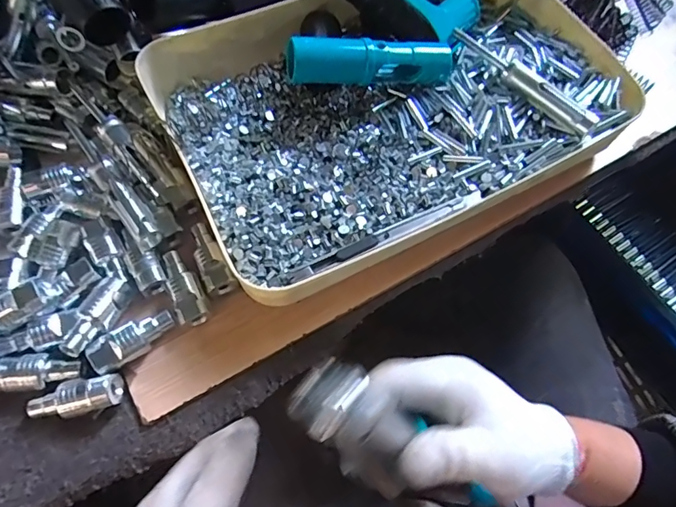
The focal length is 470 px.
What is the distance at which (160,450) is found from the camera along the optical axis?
0.287m

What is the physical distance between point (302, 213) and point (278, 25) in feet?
0.570

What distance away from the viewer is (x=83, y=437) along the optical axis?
28.3cm

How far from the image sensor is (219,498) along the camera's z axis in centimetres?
18.6

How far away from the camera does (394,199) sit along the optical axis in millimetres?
314

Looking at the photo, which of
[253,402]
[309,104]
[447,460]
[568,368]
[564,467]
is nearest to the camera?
[447,460]

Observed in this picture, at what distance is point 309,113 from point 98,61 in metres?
0.165

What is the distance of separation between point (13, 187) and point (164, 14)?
165 millimetres

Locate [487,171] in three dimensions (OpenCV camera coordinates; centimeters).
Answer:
(10.2, -5.6, 32.4)

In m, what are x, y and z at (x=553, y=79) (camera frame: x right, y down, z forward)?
(0.172, -0.139, 0.379)

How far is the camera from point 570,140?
0.341 metres

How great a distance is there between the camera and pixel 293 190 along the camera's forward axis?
0.319 metres

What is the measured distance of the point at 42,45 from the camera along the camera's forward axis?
1.215ft

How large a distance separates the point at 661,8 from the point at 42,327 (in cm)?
59.9

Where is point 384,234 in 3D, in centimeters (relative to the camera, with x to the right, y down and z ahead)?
(2.9, -1.2, 29.8)

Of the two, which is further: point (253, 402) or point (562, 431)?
point (253, 402)

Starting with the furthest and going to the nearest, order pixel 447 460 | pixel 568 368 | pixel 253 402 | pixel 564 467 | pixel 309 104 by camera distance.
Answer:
pixel 568 368, pixel 309 104, pixel 253 402, pixel 564 467, pixel 447 460

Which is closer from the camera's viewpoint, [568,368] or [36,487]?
[36,487]

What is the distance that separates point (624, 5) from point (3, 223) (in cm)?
57.5

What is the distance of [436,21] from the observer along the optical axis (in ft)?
1.208

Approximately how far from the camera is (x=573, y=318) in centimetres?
49.8

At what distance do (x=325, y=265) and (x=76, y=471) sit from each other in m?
0.190
